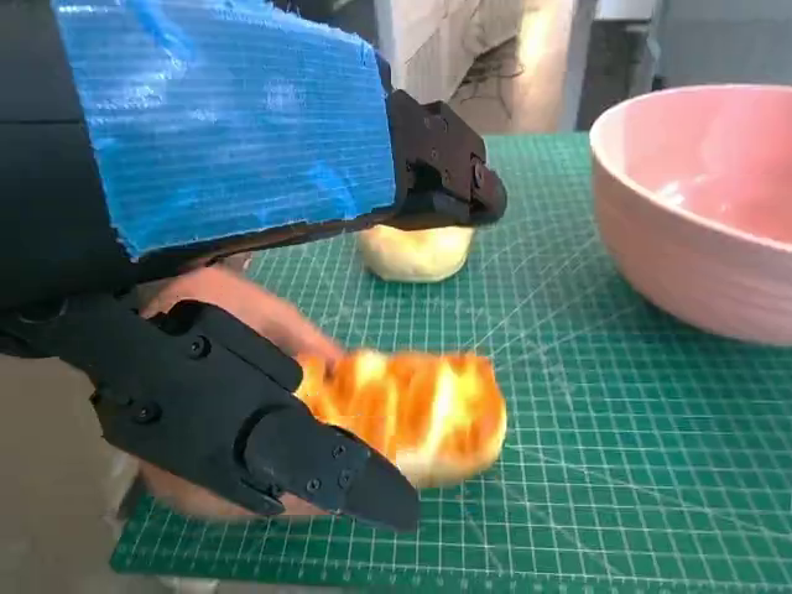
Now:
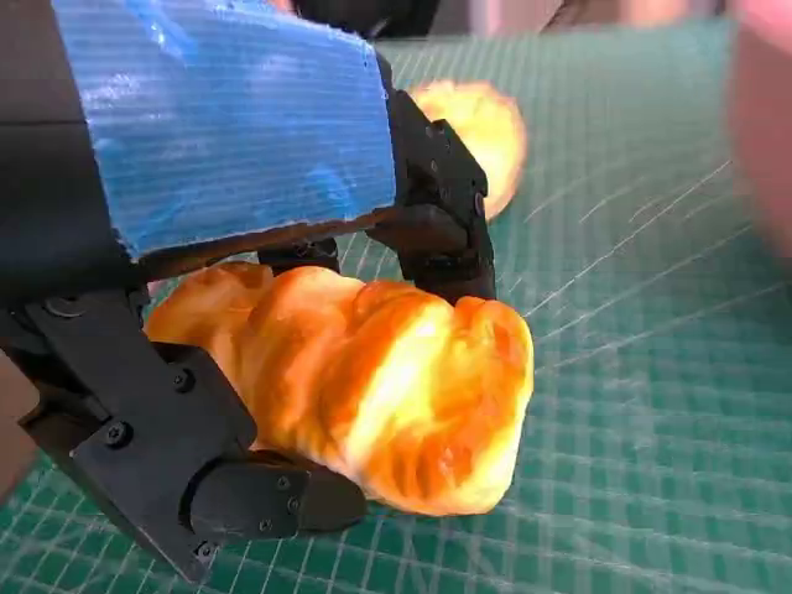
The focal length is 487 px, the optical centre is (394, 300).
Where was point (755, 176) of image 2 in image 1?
[608, 248]
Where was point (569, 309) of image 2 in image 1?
[513, 330]
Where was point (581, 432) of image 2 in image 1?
[531, 399]
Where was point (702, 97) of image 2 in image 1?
[578, 189]
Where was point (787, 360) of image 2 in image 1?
[636, 350]
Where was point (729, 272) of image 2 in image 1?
[603, 303]
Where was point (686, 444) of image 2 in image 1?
[587, 400]
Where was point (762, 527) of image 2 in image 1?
[628, 436]
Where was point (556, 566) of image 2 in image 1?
[526, 469]
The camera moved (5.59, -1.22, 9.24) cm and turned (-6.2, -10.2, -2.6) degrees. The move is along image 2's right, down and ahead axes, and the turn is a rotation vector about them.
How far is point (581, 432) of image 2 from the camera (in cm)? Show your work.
Match in image 1: (531, 399)
Lens distortion: small
With the camera's turn undone = (531, 399) rotated by (6.2, 10.2, 2.6) degrees = (623, 358)
Shift in y = 358 - 432 = -74 px
Pixels from centre = 358 - 300 = 58 px
Depth = (focal length · move down - pixels from centre · move ahead) / shift = (487 · (-1.22) - 58 · 9.24) / (-74) = (-594.14 - 535.92) / (-74) = -1130.06 / (-74) = 15.3 cm
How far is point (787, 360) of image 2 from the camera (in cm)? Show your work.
Match in image 1: (636, 350)
Lens distortion: small
With the camera's turn undone = (636, 350) rotated by (6.2, 10.2, 2.6) degrees = (752, 314)
Shift in y = 314 - 360 = -46 px
Pixels from centre = 314 - 300 = 14 px
Depth = (focal length · move down - pixels from centre · move ahead) / shift = (487 · (-1.22) - 14 · 9.24) / (-46) = (-594.14 - 129.36) / (-46) = -723.5 / (-46) = 15.7 cm
